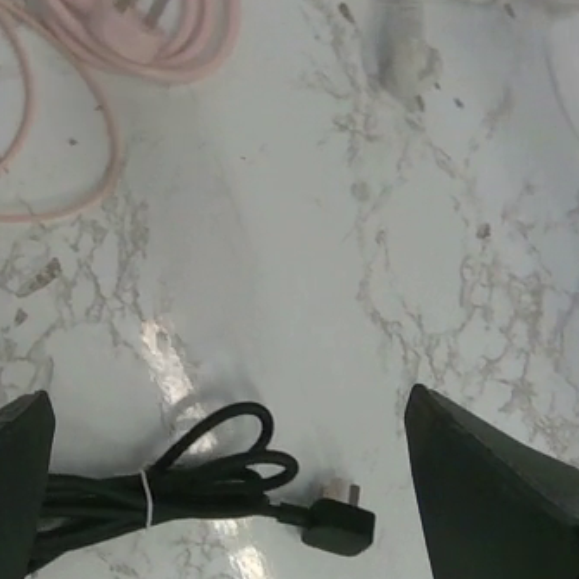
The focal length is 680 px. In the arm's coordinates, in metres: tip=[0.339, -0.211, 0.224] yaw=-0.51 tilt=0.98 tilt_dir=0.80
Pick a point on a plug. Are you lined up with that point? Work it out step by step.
Plug: pixel (130, 35)
Where the gripper would land if lowered vertically: (82, 378)
Offset right in the picture ≈ 0.016 m
Offset up in the picture ≈ 0.165 m
Picture right, in the arm's axes = (cos(yaw), sin(yaw)) = (cos(-0.51), sin(-0.51)) = (0.873, -0.488)
Picture up, in the arm's axes = (-sin(yaw), cos(yaw)) = (0.488, 0.873)
Move = offset right × picture right + offset up × picture up = 0.016 × (0.873, -0.488) + 0.165 × (0.488, 0.873) = (0.094, 0.136) m
New position = tip + move = (0.339, -0.211) + (0.094, 0.136) = (0.433, -0.075) m
Distance to move = √(0.094² + 0.136²) = 0.165 m
Lined up (within 0.02 m)? 0.165 ≥ 0.02, so no
